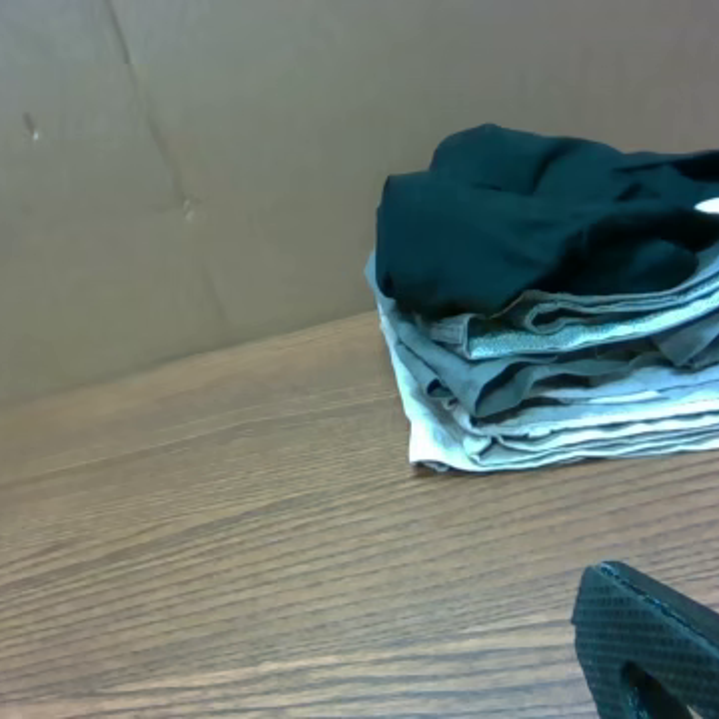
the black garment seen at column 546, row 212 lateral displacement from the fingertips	5.8 in right
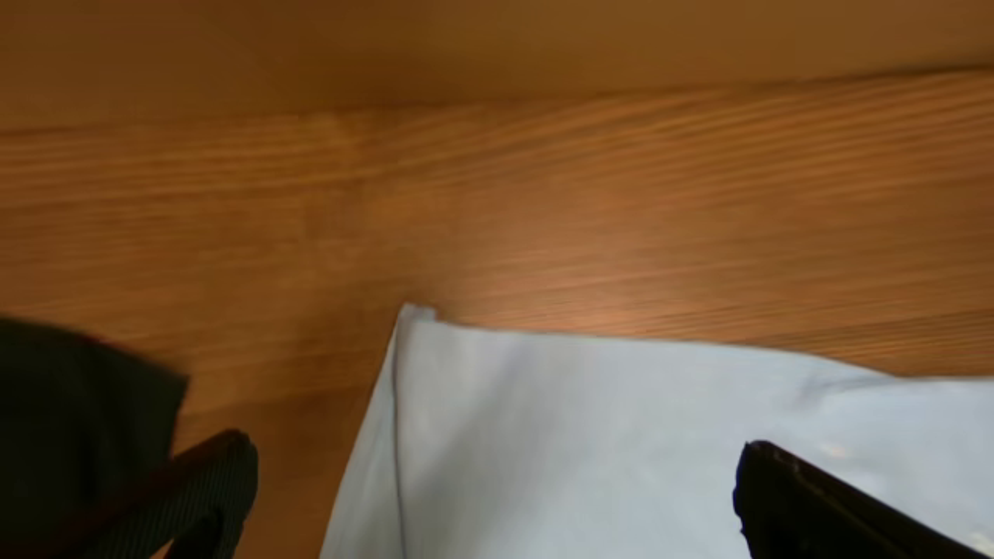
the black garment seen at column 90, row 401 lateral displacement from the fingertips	8.2 in left
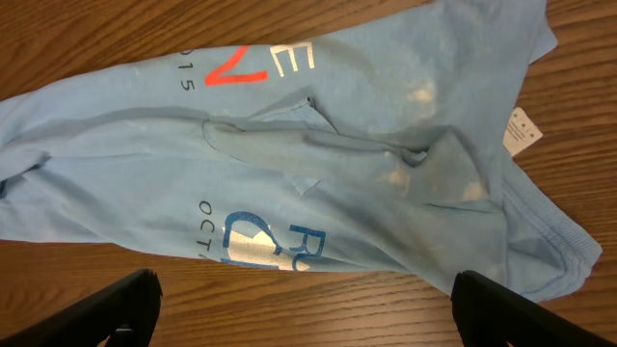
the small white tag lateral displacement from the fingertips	5.9 in right
